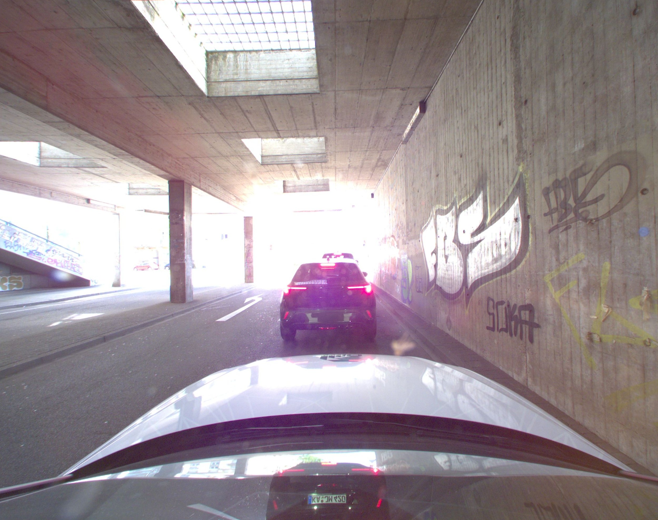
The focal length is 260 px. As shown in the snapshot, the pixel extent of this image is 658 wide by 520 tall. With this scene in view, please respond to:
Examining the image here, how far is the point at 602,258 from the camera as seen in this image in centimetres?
189

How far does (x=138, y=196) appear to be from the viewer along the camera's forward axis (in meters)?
13.5

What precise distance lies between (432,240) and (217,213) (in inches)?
637

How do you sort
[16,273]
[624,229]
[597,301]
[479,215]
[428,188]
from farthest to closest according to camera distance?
[16,273]
[428,188]
[479,215]
[597,301]
[624,229]

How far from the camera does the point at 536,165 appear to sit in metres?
2.52

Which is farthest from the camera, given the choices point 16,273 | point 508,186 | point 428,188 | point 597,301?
point 16,273

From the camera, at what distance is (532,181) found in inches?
101

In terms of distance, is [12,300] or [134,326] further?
[12,300]

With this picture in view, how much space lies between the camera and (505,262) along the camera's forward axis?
3051mm

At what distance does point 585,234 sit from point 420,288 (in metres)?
4.29

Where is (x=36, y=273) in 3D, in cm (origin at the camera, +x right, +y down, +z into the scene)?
(-1613, 71, 1477)

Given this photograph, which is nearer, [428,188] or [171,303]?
[428,188]

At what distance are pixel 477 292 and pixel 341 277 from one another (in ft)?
7.01

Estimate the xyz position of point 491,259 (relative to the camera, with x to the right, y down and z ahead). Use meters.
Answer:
(2.14, 0.00, 3.29)

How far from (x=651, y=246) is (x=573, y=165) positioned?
881 millimetres

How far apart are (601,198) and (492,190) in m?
1.41

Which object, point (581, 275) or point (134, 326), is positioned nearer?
point (581, 275)

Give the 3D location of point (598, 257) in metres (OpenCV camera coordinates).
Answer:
(2.11, -0.02, 1.93)

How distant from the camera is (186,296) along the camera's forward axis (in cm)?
876

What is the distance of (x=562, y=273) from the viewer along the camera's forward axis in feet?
7.37

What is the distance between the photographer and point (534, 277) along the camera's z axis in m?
2.57

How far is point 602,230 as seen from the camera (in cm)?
190

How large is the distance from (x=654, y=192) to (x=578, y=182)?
1.82 feet
